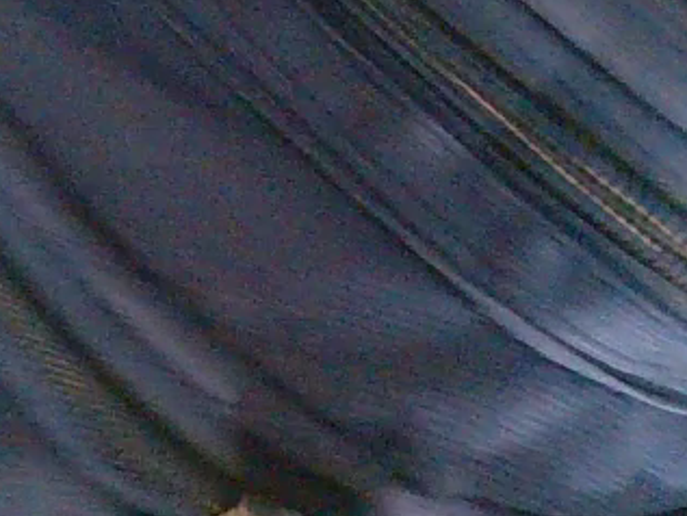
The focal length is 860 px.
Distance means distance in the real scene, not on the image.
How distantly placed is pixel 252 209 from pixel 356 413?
0.03 m

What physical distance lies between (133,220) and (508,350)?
2.13 inches

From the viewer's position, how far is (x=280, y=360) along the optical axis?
114 mm

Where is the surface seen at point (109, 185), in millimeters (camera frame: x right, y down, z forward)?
(-32, -10, 115)

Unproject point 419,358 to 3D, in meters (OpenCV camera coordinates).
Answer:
(0.010, 0.014, 0.116)

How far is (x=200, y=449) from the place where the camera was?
0.374 ft

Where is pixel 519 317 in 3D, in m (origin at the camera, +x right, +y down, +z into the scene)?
(0.023, 0.008, 0.117)

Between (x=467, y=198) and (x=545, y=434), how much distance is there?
34 mm

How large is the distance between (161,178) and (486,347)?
0.05 meters

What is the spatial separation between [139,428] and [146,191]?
32mm

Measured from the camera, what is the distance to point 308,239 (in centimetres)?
11.6

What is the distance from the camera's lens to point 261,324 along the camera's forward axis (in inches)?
4.51

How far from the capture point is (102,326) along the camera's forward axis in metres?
0.11

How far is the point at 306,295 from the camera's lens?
0.377 feet

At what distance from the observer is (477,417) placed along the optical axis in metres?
0.12

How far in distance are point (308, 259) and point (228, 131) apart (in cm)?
2.1

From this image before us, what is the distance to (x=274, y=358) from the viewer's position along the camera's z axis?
0.11 meters

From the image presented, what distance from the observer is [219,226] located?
0.12 m
